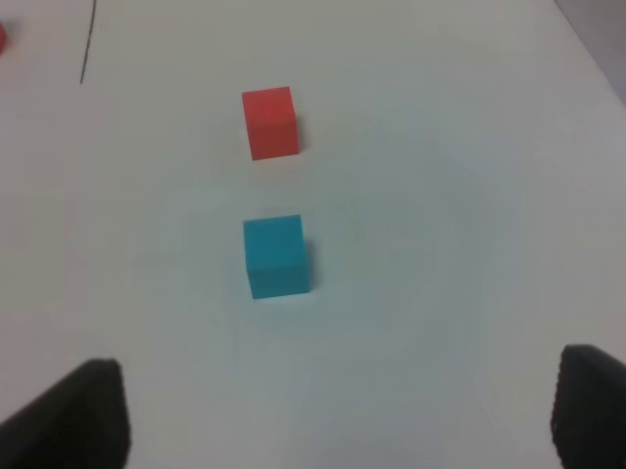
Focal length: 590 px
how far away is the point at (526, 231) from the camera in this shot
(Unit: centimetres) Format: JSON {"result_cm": 46.8}
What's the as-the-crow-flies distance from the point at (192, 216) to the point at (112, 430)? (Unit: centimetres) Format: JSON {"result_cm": 37.8}
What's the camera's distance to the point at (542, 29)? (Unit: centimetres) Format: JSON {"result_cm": 63.4}
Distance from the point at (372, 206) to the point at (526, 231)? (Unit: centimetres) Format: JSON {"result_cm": 12.1}
